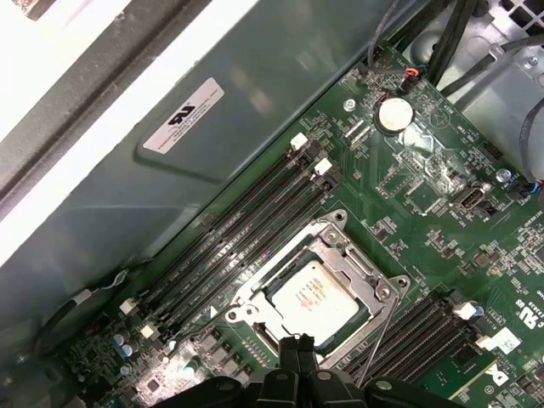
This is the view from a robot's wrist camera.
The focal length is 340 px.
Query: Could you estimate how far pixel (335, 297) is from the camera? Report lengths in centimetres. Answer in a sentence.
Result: From the viewpoint of this photo, pixel (335, 297) is 20.4 cm away.
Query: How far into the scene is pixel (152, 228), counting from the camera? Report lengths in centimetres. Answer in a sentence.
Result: The distance from the camera to pixel (152, 228) is 18.5 cm.
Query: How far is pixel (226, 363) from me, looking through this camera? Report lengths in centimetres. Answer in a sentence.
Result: From where the picture was taken, pixel (226, 363) is about 21.3 cm away.
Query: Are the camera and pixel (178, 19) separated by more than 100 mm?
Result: Nope.
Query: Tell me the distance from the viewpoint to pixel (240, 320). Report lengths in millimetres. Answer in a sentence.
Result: Pixel (240, 320) appears at a camera distance of 218 mm.
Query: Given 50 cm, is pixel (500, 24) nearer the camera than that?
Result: Yep.
